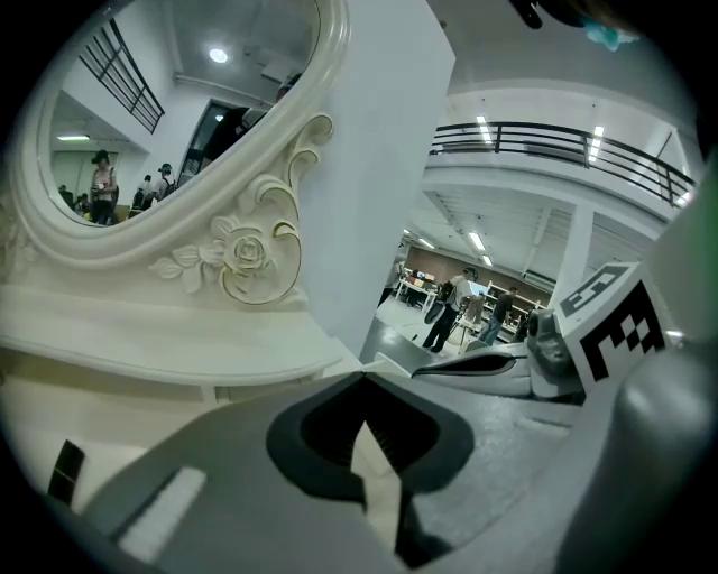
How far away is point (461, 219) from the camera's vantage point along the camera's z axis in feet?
10.914

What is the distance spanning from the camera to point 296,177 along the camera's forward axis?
0.700ft

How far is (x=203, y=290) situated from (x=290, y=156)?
0.736ft

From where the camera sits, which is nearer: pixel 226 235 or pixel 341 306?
pixel 226 235

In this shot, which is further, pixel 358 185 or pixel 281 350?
pixel 358 185

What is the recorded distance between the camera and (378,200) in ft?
1.288

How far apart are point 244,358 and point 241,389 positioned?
0.088 meters

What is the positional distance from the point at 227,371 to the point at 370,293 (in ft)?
1.337

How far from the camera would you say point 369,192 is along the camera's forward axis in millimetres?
368

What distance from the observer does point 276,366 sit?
16.7 cm

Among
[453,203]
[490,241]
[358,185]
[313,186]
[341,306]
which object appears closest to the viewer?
[313,186]

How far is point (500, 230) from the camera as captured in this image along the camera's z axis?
9.629ft

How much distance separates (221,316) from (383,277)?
0.415 m

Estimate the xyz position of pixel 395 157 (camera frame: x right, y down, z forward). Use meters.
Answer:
(0.091, -0.342, 0.372)

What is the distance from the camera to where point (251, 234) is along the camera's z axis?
0.199 m

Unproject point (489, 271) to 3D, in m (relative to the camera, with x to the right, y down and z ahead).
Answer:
(3.922, -0.515, 4.424)

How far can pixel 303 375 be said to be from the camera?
0.593 feet

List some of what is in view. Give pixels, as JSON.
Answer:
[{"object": "dark railing", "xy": [560, 147]}]
